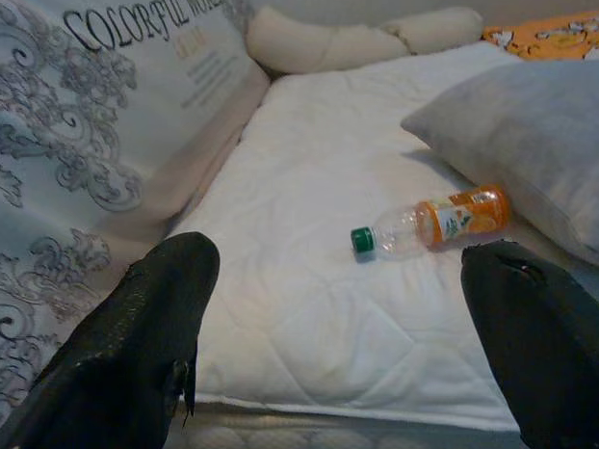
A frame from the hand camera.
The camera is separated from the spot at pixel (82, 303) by 41.9 centimetres.
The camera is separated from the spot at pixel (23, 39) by 45.1 centimetres.
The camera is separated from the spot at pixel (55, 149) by 43.9 centimetres.
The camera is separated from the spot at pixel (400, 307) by 41.0 centimetres.
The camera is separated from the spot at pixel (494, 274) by 8.6 centimetres.
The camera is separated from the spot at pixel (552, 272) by 7.5 centimetres.
